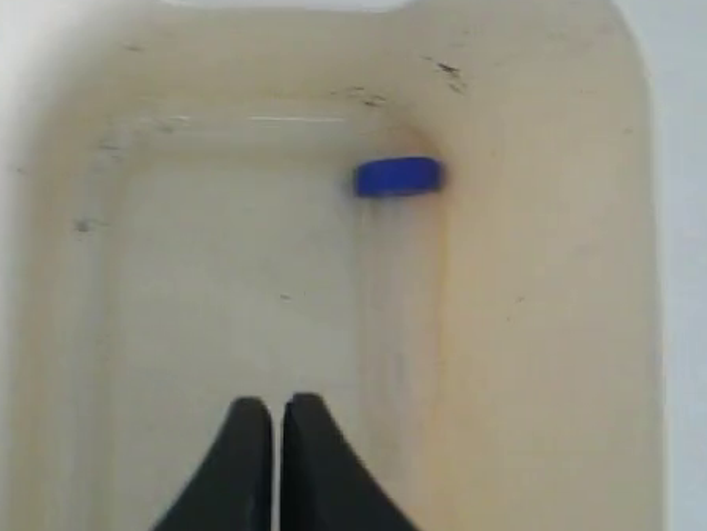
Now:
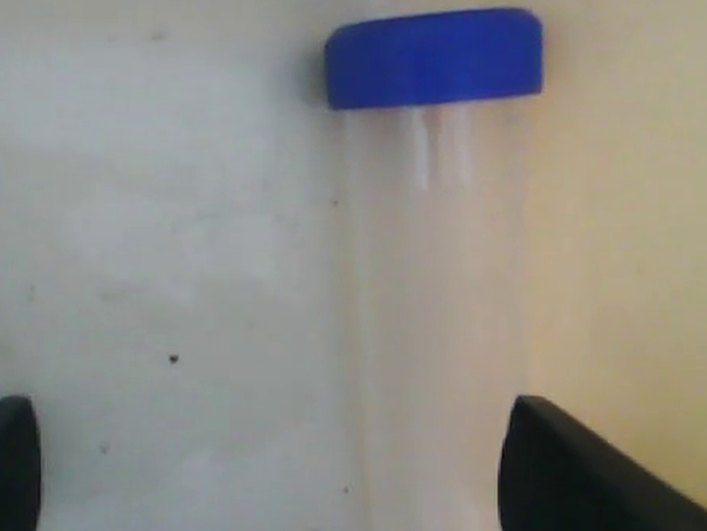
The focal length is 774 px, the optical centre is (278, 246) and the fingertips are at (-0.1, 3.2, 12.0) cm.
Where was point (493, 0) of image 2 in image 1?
[415, 153]
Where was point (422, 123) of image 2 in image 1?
[390, 203]
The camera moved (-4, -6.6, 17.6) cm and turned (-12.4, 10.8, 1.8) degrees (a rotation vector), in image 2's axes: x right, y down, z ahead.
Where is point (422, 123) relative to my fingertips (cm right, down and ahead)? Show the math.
Same point in image 1: (390, 203)
Lens distortion: small
Corrected for the turn = (390, 203) rotated by (12.4, -10.8, -1.8) degrees = (240, 30)
Shift in x = 240 − 422 = -182 px
Pixels from centre = 240 − 278 = -38 px
Depth = (focal length × move right − pixels from centre × move ahead) ÷ shift = (774 × (-4) − (-38) × 17.6) ÷ (-182) = (-3096 − (-668.8)) ÷ (-182) = -2427.2 ÷ (-182) = 13.3 cm
Right of the camera = (x − centre x) × depth ÷ focal length = (422 − 278) × 13.3 ÷ 774 = 2.5 cm
Down from the camera = (y − centre y) × depth ÷ focal length = (123 − 246) × 13.3 ÷ 774 = -2.1 cm
Offset = (right, down, depth) − fingertips = (2.5, -2.1, 13.3) − (-0.1, 3.2, 12.0) = (2.6, -5.3, 1.3) cm
Between the fingers? no
